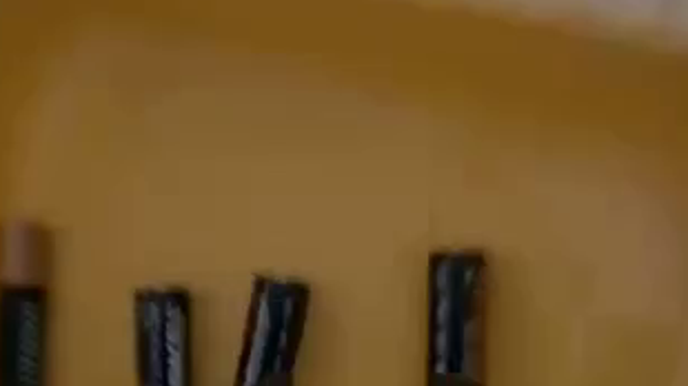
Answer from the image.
sensor-to-point (92, 140) distance (cm) = 18.2
point (502, 25) camera range (cm) = 15.4
point (81, 331) → point (502, 25) length (cm) = 12.3
range to point (81, 331) (cm) = 17.8
depth of point (158, 254) (cm) = 17.7
camera range to point (291, 347) (cm) = 16.1
3D dist point (92, 140) to point (274, 118) (cm) = 4.8
